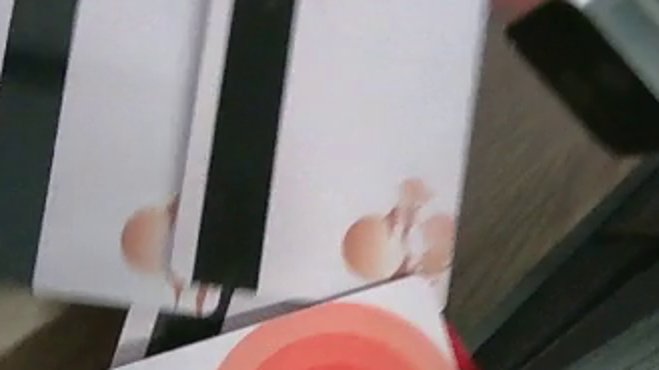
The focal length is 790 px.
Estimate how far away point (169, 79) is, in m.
0.157
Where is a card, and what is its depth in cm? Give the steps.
Position in the image: (337, 71)
Opposite edges: (200, 65), (473, 105)
Span in pixels = √((473 - 200)² + (105 - 65)²) = 276 px
Actual span ≈ 5.5 cm
Depth = focal length × actual span / span in pixels = 790 × 5.5 / 276 = 15.7 cm
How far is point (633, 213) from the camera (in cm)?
29.9
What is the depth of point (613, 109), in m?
0.166
